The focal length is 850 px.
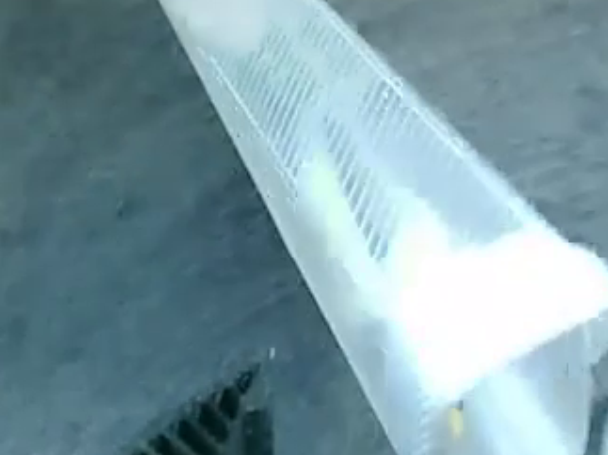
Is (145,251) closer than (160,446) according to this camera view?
No

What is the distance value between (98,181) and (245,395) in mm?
225

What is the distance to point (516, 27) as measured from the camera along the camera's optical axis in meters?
0.34

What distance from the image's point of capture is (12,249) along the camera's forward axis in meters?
0.32

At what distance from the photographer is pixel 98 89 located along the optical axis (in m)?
0.34

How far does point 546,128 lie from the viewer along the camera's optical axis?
327 millimetres

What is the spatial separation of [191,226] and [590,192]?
0.492ft

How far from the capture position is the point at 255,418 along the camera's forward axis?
118mm

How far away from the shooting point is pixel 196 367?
12.13 inches

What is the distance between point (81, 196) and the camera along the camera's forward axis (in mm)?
329

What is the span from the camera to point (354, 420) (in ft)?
0.98

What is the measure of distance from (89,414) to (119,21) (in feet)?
0.52

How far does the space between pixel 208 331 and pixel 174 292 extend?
0.02 metres

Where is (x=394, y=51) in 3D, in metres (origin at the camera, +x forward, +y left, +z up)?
(0.339, -0.036, 0.069)

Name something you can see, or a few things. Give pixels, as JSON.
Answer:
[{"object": "pouch", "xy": [337, 166]}]

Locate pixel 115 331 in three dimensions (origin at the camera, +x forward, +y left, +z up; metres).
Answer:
(0.313, 0.070, -0.039)

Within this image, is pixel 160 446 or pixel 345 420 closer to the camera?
pixel 160 446
